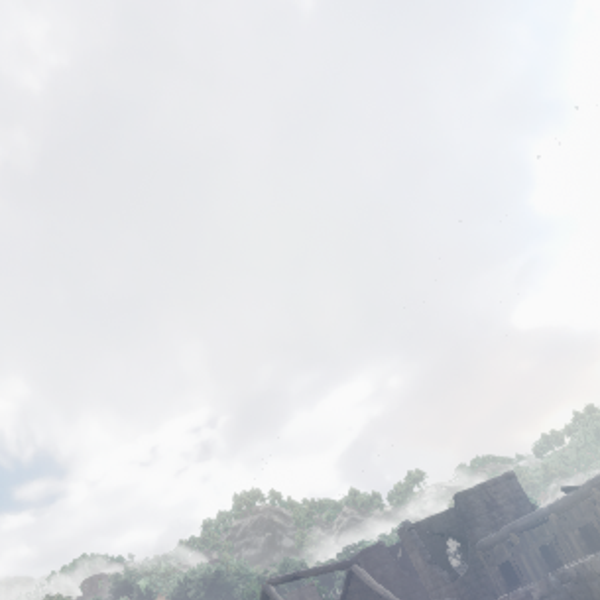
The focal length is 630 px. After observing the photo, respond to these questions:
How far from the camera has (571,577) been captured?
53.5ft

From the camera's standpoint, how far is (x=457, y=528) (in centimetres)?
4068

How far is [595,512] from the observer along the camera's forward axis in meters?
21.1

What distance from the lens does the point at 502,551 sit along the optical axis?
80.8ft

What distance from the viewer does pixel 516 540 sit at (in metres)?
23.9
